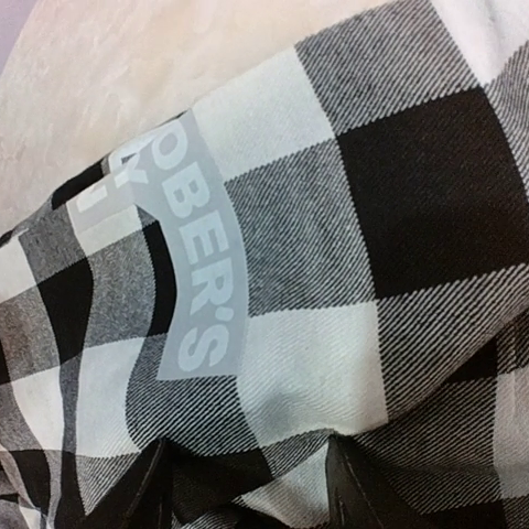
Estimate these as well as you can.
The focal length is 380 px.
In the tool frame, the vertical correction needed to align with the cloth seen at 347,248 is 0.056 metres up.
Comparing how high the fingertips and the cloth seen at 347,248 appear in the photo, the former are lower.
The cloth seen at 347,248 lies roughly 0.061 metres from the fingertips.
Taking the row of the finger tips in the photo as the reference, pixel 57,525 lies below it.
